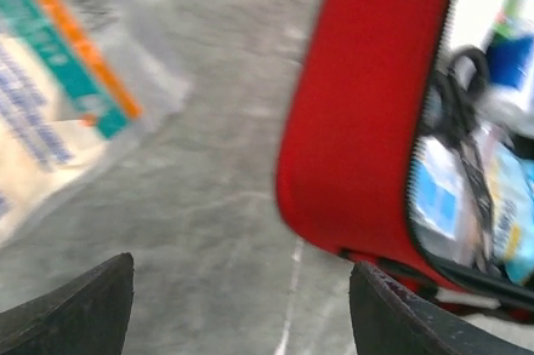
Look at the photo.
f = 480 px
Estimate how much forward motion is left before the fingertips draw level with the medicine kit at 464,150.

To be level with the medicine kit at 464,150, the gripper must still advance 0.12 meters.

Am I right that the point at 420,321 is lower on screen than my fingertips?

Yes.

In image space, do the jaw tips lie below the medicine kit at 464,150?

Yes.

